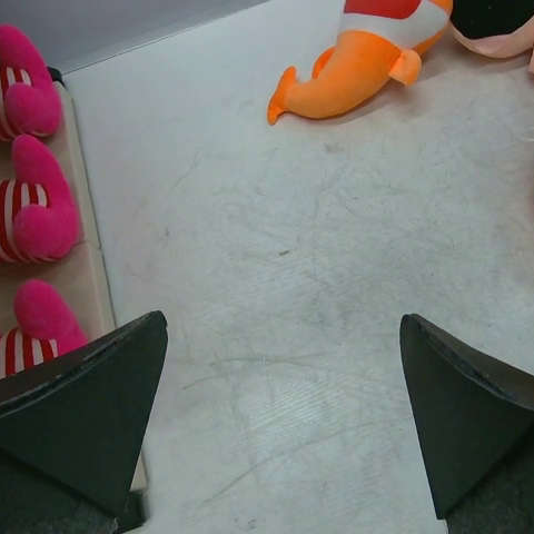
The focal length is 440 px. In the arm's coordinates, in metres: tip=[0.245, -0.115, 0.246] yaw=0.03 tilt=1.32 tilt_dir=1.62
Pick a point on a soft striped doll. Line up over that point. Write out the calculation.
Soft striped doll: pixel (8, 99)
Spot straight below the gripper: (320, 412)
Offset right in the image ≈ -0.289 m
Offset up in the image ≈ 0.271 m
Image right, in the arm's axes = (cos(yaw), sin(yaw)) = (cos(0.03), sin(0.03)) = (1.000, 0.030)
Image up, in the arm's axes = (-sin(yaw), cos(yaw)) = (-0.030, 1.000)
Move = offset right × image right + offset up × image up = -0.289 × (1.000, 0.030) + 0.271 × (-0.030, 1.000) = (-0.297, 0.262) m
Target = tip + move = (0.245, -0.115) + (-0.297, 0.262) = (-0.052, 0.147) m
Length of the move = √((-0.297)² + 0.262²) = 0.396 m
Lined up before moving (within 0.02 m)? 0.396 ≥ 0.02, so no
